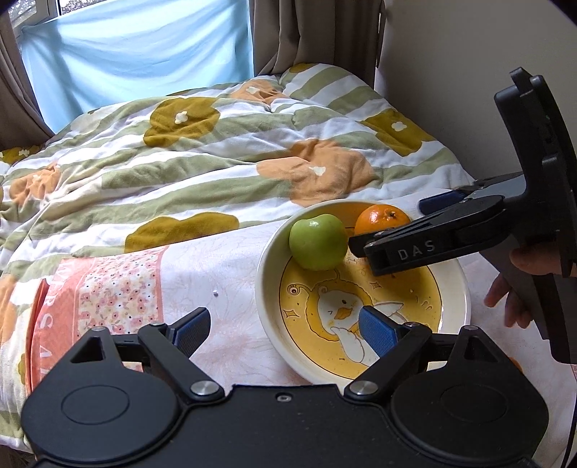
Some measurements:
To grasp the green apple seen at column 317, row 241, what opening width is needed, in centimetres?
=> 5.4 cm
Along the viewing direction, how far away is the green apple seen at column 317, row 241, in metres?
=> 0.231 m
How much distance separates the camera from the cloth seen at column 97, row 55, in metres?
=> 0.796 m
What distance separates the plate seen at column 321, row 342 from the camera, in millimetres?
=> 219 mm
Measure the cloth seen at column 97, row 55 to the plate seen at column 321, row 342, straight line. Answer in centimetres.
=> 150.2 cm
